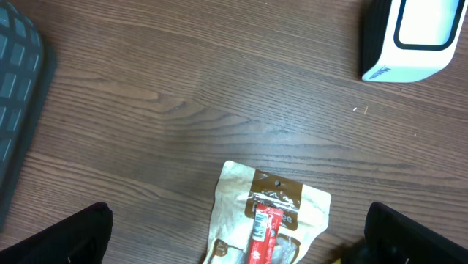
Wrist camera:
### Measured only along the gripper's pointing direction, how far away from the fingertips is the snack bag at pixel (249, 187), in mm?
Roughly 183 mm

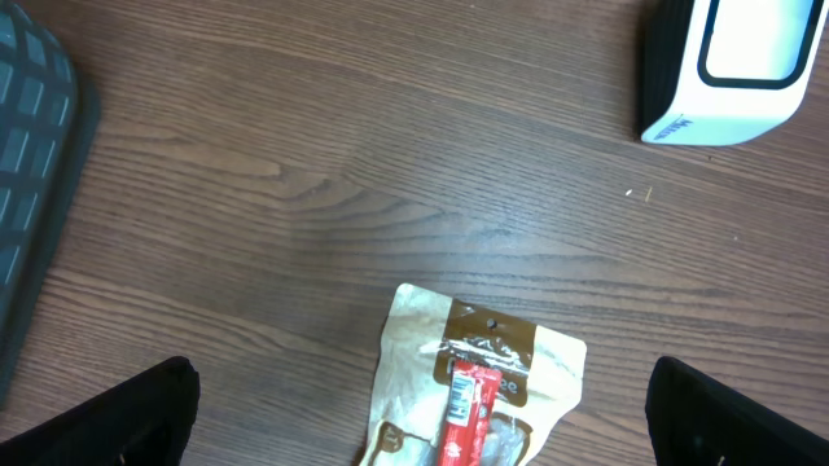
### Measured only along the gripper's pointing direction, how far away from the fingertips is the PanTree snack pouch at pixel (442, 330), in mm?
Roughly 190 mm

